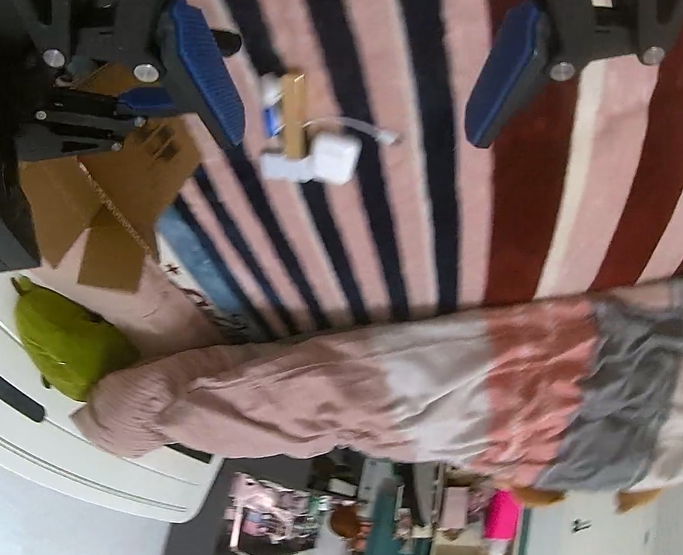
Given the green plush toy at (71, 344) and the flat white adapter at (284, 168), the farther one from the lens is the green plush toy.
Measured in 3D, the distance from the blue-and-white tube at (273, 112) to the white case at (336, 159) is 7cm.
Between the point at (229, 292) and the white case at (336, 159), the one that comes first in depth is the white case at (336, 159).
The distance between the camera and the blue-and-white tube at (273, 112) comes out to 28cm.
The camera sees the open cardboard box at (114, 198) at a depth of 24cm.
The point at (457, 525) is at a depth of 191cm.
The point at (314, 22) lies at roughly 22cm from the camera.
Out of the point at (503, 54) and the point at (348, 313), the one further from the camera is the point at (348, 313).
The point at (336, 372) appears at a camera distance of 52cm.
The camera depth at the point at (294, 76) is 26cm.
